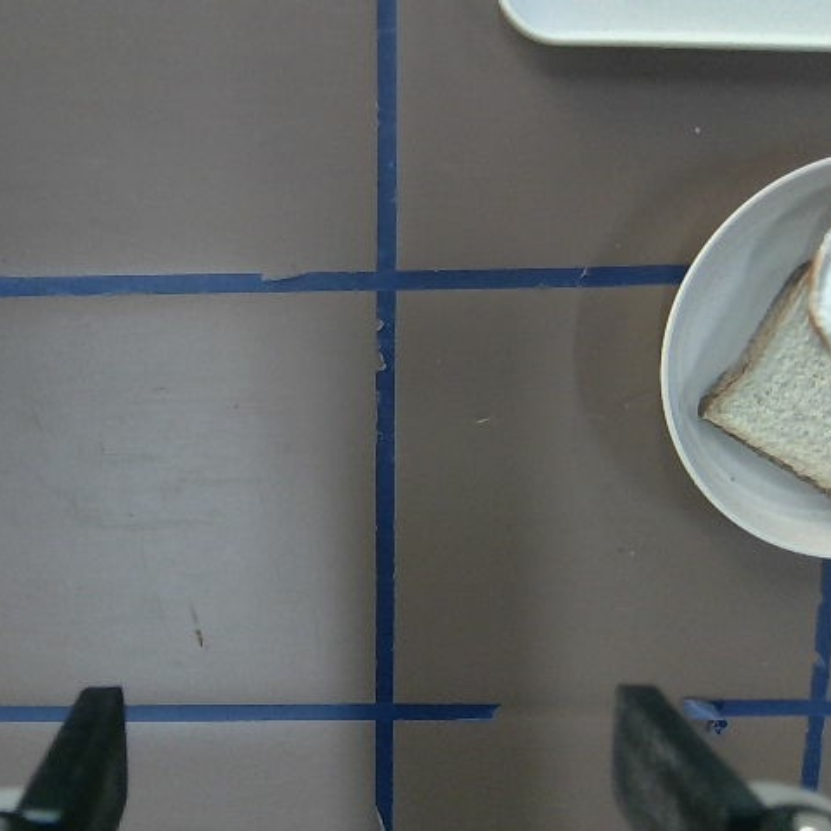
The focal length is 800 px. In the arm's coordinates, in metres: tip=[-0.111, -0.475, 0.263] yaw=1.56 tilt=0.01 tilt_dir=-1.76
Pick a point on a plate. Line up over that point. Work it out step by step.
Plate: at (712, 345)
Spot straight below the gripper: (335, 469)
Gap right in the picture ≈ 0.193 m
Gap up in the picture ≈ 0.062 m
Picture right, in the arm's axes = (cos(yaw), sin(yaw)) = (cos(1.56), sin(1.56)) = (0.011, 1.000)
Picture up, in the arm's axes = (-sin(yaw), cos(yaw)) = (-1.000, 0.011)
Move = gap right × picture right + gap up × picture up = 0.193 × (0.011, 1.000) + 0.062 × (-1.000, 0.011) = (-0.060, 0.194) m
New position = tip + move = (-0.111, -0.475) + (-0.060, 0.194) = (-0.171, -0.281) m
Length of the move = √((-0.060)² + 0.194²) = 0.203 m
Lined up already (within 0.02 m)? 0.203 ≥ 0.02, so no
